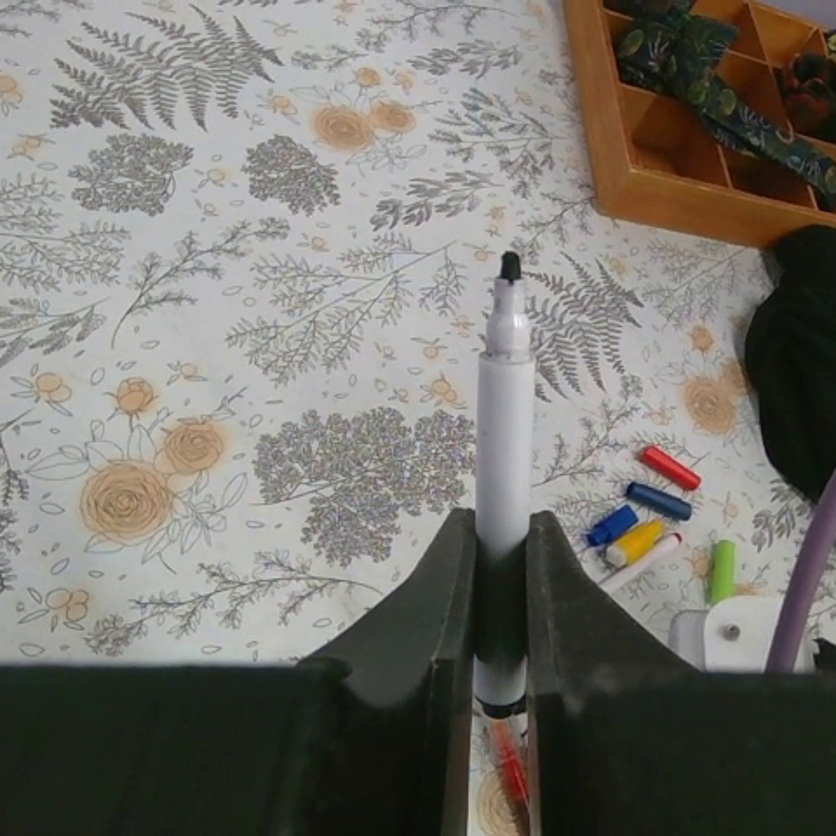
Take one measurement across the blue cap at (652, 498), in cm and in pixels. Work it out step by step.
Physical size ≈ 4.3 cm
Edge pixels: (627, 488), (690, 514)
Size in pixels = √((690 − 627)² + (514 − 488)²) = 68 px
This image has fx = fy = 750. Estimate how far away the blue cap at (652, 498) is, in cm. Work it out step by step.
Distance from the camera = focal length × physical size ÷ size in pixels = 750 × 4.3 ÷ 68 = 47.4 cm
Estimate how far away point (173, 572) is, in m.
0.348
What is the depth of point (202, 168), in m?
0.448
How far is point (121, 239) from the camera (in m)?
0.408
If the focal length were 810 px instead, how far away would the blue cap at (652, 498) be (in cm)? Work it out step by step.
Distance from the camera = focal length × physical size ÷ size in pixels = 810 × 4.3 ÷ 68 = 51.2 cm
